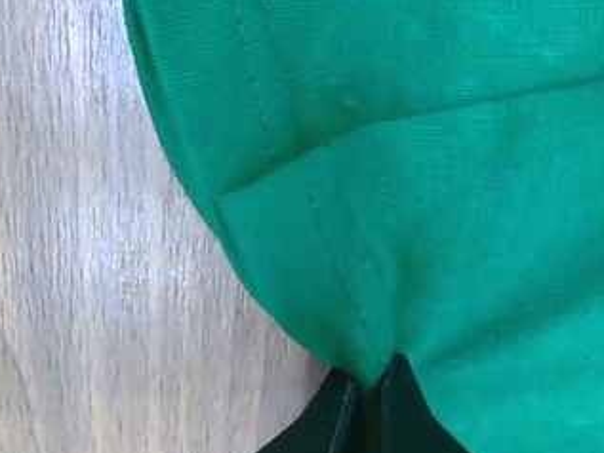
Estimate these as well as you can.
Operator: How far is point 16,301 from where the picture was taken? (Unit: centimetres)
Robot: 14.8 centimeters
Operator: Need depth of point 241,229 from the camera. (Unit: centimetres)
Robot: 13.6 centimeters
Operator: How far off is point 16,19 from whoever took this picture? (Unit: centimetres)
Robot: 12.9 centimeters
